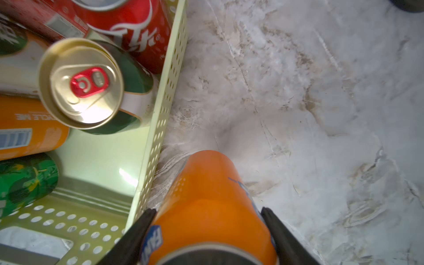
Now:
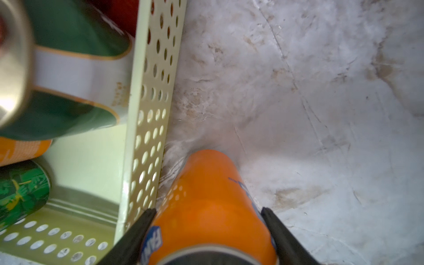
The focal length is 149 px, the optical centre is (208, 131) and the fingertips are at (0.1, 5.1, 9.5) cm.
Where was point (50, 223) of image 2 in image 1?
[56, 207]
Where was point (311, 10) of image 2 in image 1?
[267, 63]
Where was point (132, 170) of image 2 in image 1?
[147, 166]
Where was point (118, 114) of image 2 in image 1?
[142, 123]
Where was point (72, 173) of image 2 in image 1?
[79, 166]
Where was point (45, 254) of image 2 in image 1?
[56, 229]
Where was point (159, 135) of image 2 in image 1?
[160, 138]
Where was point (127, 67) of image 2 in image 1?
[152, 96]
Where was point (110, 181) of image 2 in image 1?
[113, 174]
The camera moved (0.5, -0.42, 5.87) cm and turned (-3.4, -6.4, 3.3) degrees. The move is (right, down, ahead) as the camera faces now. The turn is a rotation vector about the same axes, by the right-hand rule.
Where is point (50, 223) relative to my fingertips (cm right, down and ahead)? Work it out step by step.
Match in image 1: (56, 207)
Lens distortion: small
Without the rotation = (56, 207) rotated by (3.4, 6.4, -3.3) degrees = (94, 197)
Disparity in x = 94 - 50 = 44 px
Pixels from centre = 94 - 208 = -114 px
Depth = (focal length * move right - pixels from centre * move ahead) / disparity = (149 * 0.5 - (-114) * 5.87) / 44 = (74.5 - (-669.18)) / 44 = 743.68 / 44 = 16.9 cm
Right of the camera ≈ -18.0 cm
Down from the camera ≈ 9.7 cm
Offset = (right, down, depth) - fingertips = (-18.0, 9.7, 16.9) - (0.1, 5.1, 9.5) = (-18.1, 4.6, 7.4) cm
Would the fingertips close on that exact spot? no
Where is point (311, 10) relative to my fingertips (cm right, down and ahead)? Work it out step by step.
Match in image 1: (267, 63)
Lens distortion: small
Without the rotation = (267, 63) rotated by (3.4, 6.4, -3.3) degrees = (285, 44)
Disparity in y = 44 - 10 = 34 px
Pixels from centre = 44 - 131 = -87 px
Depth = (focal length * move down - pixels from centre * move ahead) / disparity = (149 * (-0.42) - (-87) * 5.87) / 34 = (-62.58 - (-510.69)) / 34 = 448.11 / 34 = 13.2 cm
Right of the camera ≈ 9.2 cm
Down from the camera ≈ -10.1 cm
Offset = (right, down, depth) - fingertips = (9.2, -10.1, 13.2) - (0.1, 5.1, 9.5) = (9.1, -15.2, 3.7) cm
Would the fingertips close on that exact spot? no
